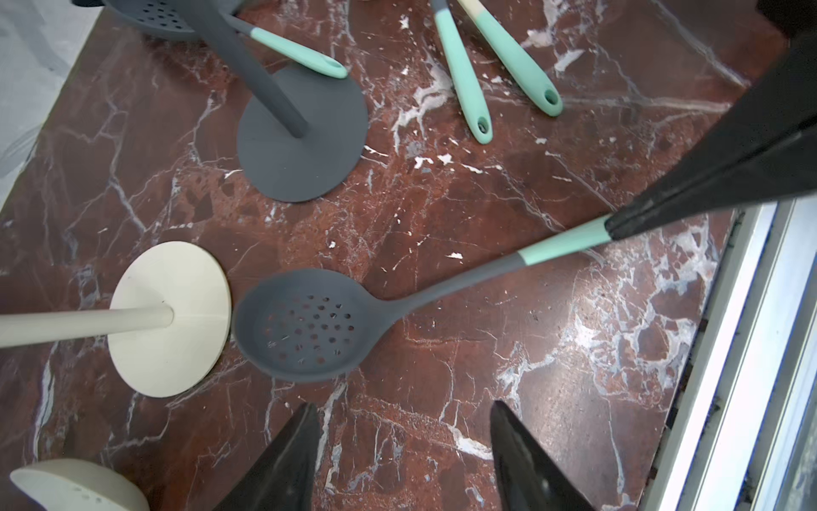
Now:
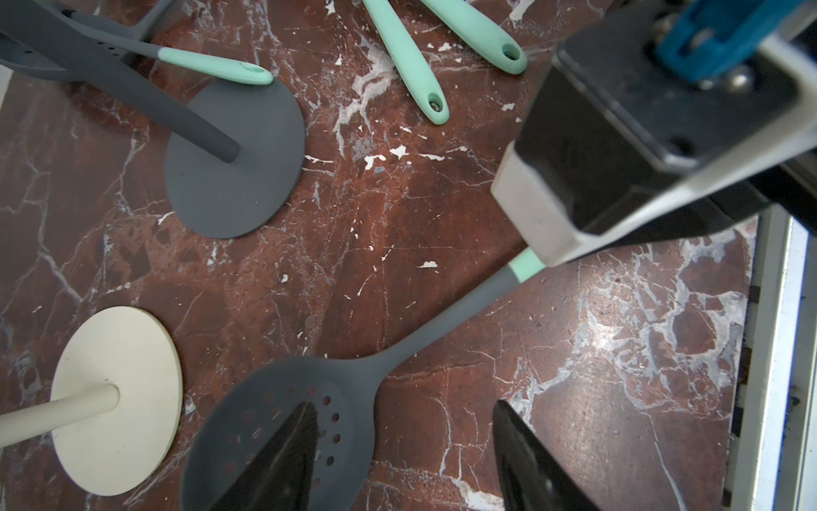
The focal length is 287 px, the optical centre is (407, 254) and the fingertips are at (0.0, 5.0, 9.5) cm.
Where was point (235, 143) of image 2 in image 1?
[304, 122]
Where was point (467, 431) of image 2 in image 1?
[465, 391]
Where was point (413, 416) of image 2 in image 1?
[424, 373]
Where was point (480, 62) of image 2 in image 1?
[524, 99]
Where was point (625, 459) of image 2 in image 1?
[585, 430]
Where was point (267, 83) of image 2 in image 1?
[341, 77]
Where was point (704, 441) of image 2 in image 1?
[645, 426]
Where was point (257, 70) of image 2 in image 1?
[335, 64]
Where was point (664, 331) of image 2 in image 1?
[631, 339]
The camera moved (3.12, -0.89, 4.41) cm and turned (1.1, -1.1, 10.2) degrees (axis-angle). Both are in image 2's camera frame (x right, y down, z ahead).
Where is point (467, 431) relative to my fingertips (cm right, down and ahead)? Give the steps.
Same point in image 1: (465, 391)
Lens distortion: small
Corrected for the turn = (465, 391) rotated by (-1.1, 1.1, -10.2) degrees = (495, 385)
Shift in y = 385 - 431 = -46 px
Pixels from centre = 385 - 254 = 131 px
Depth = (focal length * move down - pixels from centre * move ahead) / shift = (287 * (-0.89) - 131 * 4.41) / (-46) = (-255.43 - 577.71) / (-46) = -833.14 / (-46) = 18.1 cm
Right of the camera ~ 3.8 cm
Down from the camera ~ 10.5 cm
From the fingertips = (right, down, depth) - fingertips = (3.8, 10.5, 18.1) - (0.0, 5.0, 9.5) = (3.8, 5.5, 8.6) cm
Between the fingers? no
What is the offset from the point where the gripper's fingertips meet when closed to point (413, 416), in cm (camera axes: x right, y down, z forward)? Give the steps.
Same point in image 1: (424, 373)
Lens distortion: small
Corrected for the turn = (424, 373) rotated by (-1.1, 1.1, -10.2) degrees = (451, 374)
Shift in y = 374 - 416 = -42 px
Pixels from centre = 374 - 254 = 120 px
Depth = (focal length * move down - pixels from centre * move ahead) / shift = (287 * (-0.89) - 120 * 4.41) / (-42) = (-255.43 - 529.2) / (-42) = -784.63 / (-42) = 18.7 cm
Right of the camera ~ 0.4 cm
Down from the camera ~ 9.9 cm
From the fingertips = (right, down, depth) - fingertips = (0.4, 9.9, 18.7) - (0.0, 5.0, 9.5) = (0.4, 4.9, 9.2) cm
Between the fingers? no
